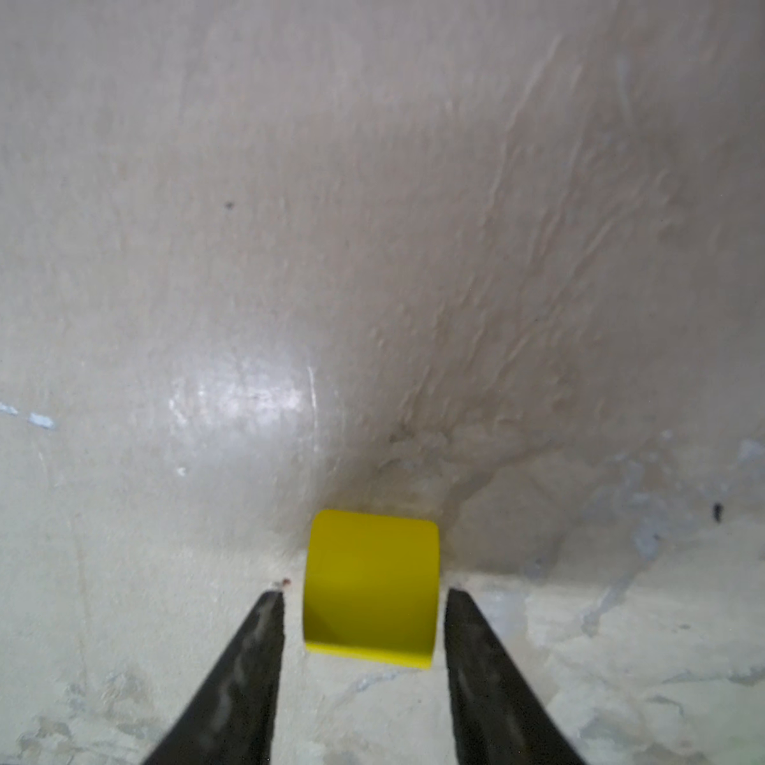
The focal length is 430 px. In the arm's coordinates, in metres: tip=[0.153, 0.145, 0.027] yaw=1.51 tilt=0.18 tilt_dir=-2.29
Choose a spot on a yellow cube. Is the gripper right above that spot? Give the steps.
Yellow cube: at (374, 556)
Where the gripper would land: (360, 623)
Offset right in the picture ≈ 0.002 m
Offset up in the picture ≈ 0.014 m
Picture right, in the arm's axes = (cos(yaw), sin(yaw)) = (cos(1.51), sin(1.51)) = (0.061, 0.998)
Picture up, in the arm's axes = (-sin(yaw), cos(yaw)) = (-0.998, 0.061)
Move = offset right × picture right + offset up × picture up = 0.002 × (0.061, 0.998) + 0.014 × (-0.998, 0.061) = (-0.014, 0.003) m
New position = tip + move = (0.153, 0.145) + (-0.014, 0.003) = (0.139, 0.148) m
Length of the move = √((-0.014)² + 0.003²) = 0.014 m
Lined up (within 0.02 m)? 0.014 < 0.02, so yes
